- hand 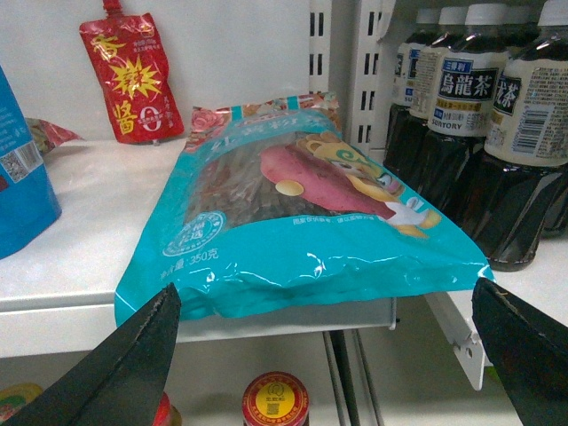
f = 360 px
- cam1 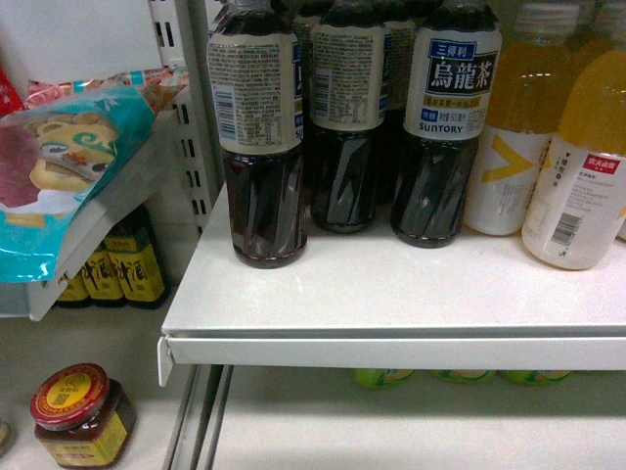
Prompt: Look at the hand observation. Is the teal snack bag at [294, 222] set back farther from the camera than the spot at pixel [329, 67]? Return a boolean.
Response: False

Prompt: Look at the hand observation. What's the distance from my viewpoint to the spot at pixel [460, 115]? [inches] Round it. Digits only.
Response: 13

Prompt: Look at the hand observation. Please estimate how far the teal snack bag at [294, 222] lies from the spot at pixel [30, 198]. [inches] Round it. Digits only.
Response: 9

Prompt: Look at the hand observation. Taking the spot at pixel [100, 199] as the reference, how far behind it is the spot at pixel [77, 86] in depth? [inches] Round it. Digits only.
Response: 5

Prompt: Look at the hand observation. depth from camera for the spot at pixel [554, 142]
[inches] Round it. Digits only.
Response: 10

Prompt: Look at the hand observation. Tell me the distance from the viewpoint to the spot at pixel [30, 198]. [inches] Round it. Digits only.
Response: 11

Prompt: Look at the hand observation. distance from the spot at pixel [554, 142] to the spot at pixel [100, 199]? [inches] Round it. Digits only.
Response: 15

